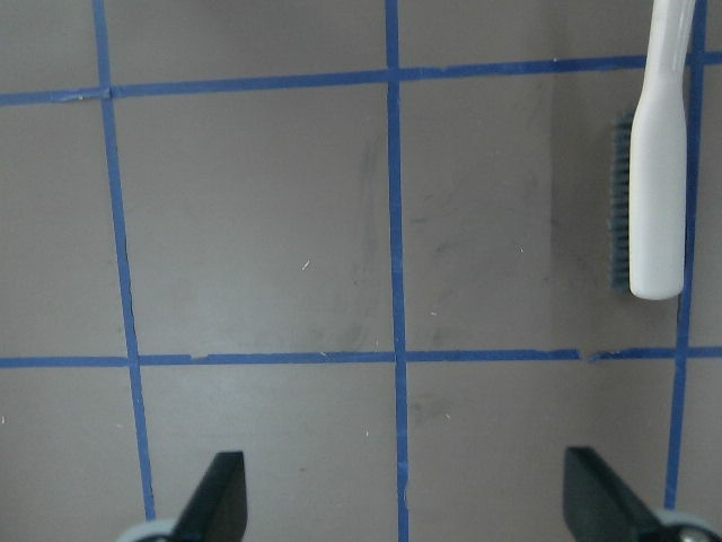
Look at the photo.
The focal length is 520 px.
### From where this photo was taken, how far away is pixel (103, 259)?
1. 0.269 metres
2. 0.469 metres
2.

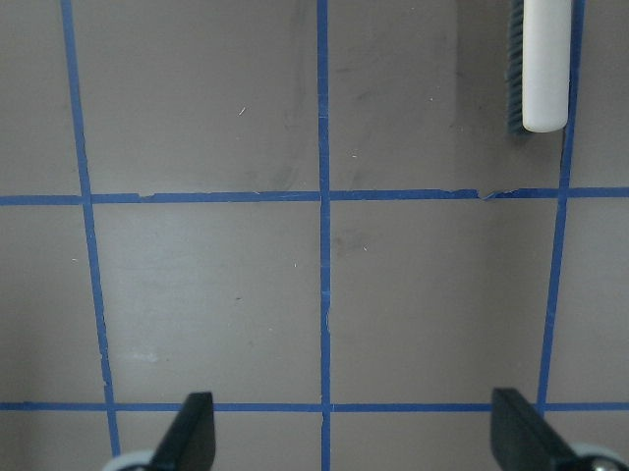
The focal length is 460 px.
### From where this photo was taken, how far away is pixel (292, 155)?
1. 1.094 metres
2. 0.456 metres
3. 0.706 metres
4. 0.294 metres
2.

